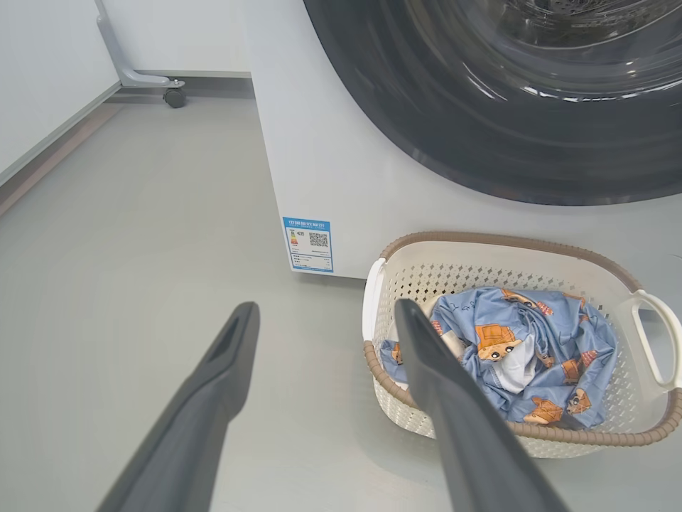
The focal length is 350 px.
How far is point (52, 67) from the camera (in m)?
0.73
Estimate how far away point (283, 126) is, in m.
0.34
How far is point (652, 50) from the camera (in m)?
0.25
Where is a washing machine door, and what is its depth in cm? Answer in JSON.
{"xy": [506, 136], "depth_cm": 28.0}
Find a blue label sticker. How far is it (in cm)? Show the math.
Pixel: (309, 244)
Opposite edges: (287, 246), (331, 243)
Size in the image = sqrt((331 - 287)^2 + (246 - 243)^2) = 44 px
Physical size ≈ 6.4 cm
Depth = focal length * physical size / size in the image = 350 * 6.4 / 44 = 50.9 cm
